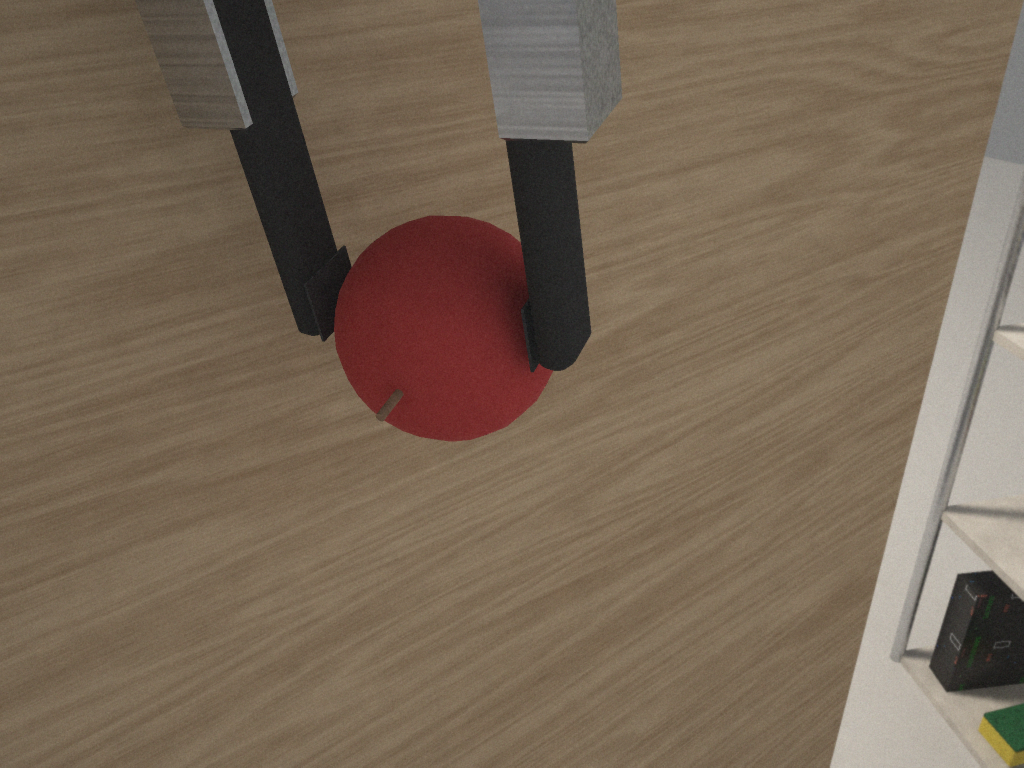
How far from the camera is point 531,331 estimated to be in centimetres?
22.4

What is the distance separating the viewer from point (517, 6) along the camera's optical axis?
0.560ft

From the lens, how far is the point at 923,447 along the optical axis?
2078 millimetres

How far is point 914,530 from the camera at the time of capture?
5.972ft

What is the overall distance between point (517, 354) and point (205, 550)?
0.492 ft

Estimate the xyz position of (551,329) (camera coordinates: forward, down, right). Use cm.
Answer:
(21.9, -1.3, 1.0)

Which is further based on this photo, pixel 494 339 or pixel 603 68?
pixel 494 339

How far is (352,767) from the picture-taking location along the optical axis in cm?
40.7

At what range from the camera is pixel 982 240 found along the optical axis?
321.2 cm

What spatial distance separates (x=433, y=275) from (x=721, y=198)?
22.5 centimetres

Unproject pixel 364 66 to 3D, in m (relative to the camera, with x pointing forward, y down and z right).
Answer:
(0.278, -0.098, -0.046)

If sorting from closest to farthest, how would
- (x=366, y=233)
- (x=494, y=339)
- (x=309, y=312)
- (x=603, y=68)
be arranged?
1. (x=603, y=68)
2. (x=494, y=339)
3. (x=309, y=312)
4. (x=366, y=233)

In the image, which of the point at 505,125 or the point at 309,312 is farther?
the point at 309,312

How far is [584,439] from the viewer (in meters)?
0.417

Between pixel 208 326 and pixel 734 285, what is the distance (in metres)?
0.262

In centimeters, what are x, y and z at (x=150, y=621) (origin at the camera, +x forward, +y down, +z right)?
(30.9, 8.2, -12.4)

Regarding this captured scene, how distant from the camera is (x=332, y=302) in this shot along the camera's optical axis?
0.838 feet

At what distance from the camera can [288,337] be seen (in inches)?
11.76

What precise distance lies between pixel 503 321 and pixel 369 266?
39 millimetres

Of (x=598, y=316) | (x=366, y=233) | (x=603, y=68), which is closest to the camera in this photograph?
(x=603, y=68)

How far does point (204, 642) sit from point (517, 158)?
0.743ft

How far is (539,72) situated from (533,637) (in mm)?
336
